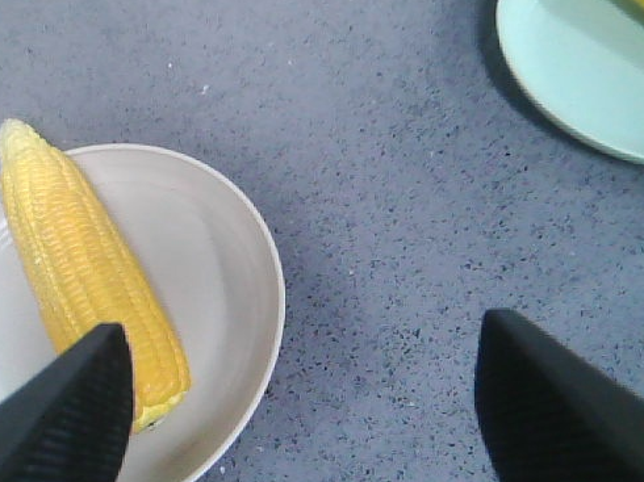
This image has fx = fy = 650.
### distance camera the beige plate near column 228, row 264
347 millimeters

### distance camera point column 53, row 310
301 millimeters

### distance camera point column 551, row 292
338 millimeters

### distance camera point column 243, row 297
337 millimeters

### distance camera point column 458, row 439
311 millimeters

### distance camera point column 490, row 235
354 millimeters

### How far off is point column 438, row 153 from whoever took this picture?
377 millimeters

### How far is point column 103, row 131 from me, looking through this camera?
399 millimeters

